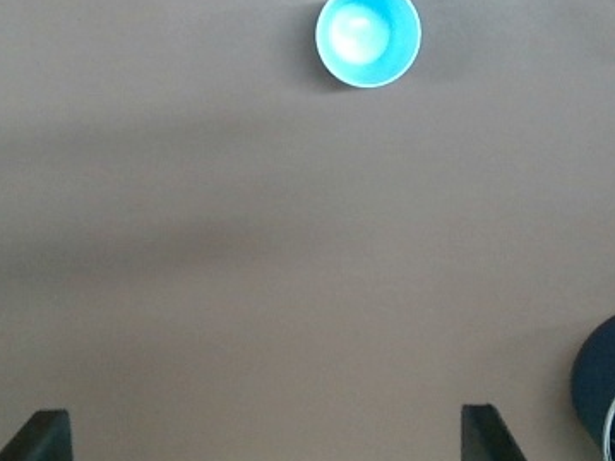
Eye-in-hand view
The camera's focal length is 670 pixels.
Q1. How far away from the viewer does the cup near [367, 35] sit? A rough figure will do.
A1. Close to 548 millimetres.

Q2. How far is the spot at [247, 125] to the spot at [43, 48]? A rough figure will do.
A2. Looks like 188 millimetres.

